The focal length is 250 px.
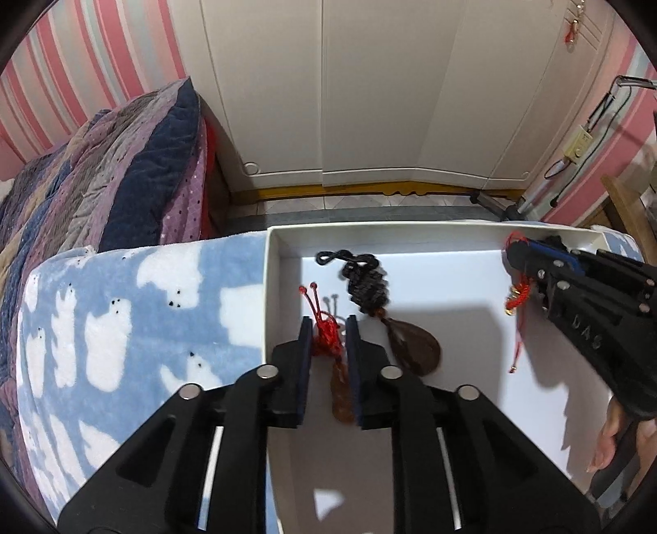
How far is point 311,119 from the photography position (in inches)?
29.75

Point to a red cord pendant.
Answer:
(326,335)

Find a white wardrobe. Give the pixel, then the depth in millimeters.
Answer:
(369, 82), 637 millimeters

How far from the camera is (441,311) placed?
14.5 centimetres

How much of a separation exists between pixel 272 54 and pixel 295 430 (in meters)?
0.80

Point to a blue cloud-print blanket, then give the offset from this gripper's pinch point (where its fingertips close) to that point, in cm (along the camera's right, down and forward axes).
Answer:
[122,311], offset (-14.5, 0.0, 0.3)

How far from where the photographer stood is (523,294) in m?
0.14

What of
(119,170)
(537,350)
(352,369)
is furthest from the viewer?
(119,170)

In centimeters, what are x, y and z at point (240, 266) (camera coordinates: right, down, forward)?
(-5.5, 0.3, 15.3)

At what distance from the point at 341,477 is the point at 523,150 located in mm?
1315

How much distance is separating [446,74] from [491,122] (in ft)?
0.98

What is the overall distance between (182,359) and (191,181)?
0.59 metres

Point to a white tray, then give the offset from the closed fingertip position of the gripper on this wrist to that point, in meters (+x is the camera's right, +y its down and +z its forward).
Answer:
[283, 236], offset (-0.023, -0.048, 0.000)

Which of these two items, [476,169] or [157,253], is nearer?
[157,253]

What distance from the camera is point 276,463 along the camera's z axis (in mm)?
86

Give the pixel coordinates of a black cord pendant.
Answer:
[367, 283]

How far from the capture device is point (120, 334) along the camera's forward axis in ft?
0.41

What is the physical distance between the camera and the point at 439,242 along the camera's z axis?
5.92 inches

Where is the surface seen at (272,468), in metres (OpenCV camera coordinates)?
(-0.024, 0.089, 0.081)

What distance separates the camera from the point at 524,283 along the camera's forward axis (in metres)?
0.14

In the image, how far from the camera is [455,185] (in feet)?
3.63

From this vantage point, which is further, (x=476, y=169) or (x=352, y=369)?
(x=476, y=169)
